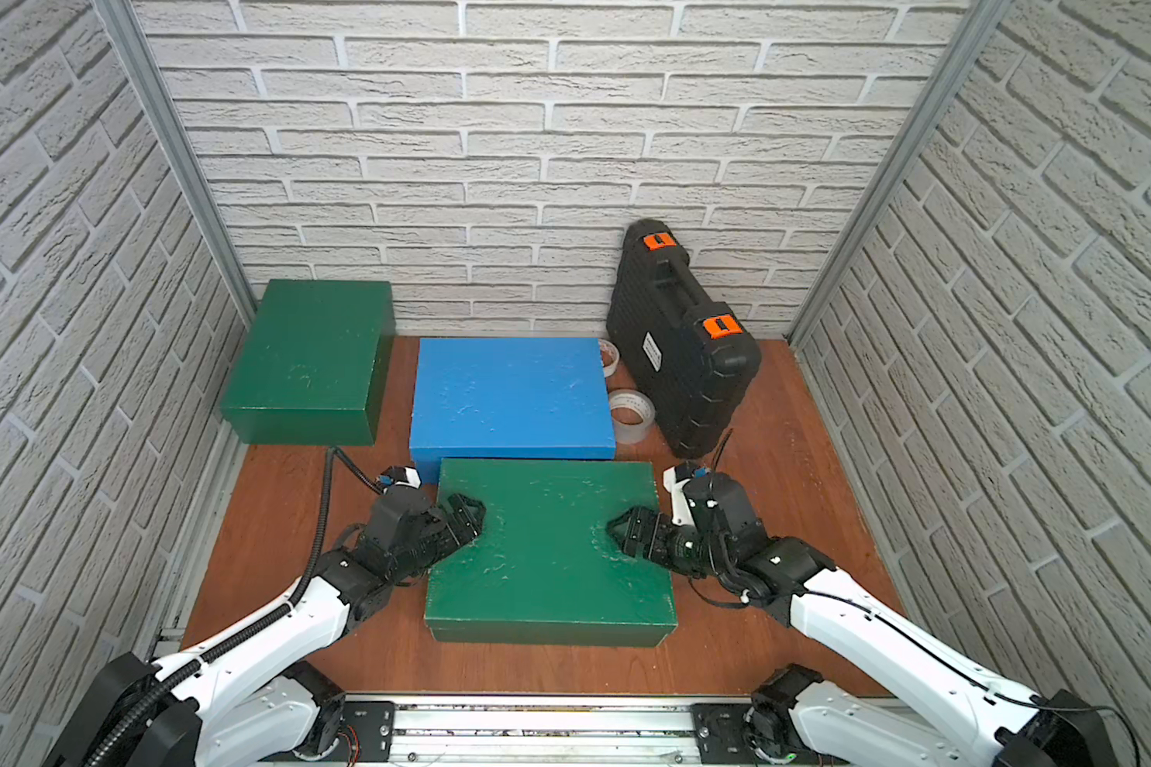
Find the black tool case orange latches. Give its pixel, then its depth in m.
(655, 297), 0.984 m
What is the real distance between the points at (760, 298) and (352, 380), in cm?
86.7
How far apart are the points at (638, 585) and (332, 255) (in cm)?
83.0
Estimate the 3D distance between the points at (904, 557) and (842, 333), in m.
0.43
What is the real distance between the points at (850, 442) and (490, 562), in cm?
76.7
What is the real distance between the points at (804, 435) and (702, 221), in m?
0.45
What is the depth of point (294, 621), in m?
0.54
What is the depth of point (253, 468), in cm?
102.4
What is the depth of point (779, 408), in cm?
112.1
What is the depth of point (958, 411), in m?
0.83
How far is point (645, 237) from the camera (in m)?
1.00
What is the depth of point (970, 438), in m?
0.81
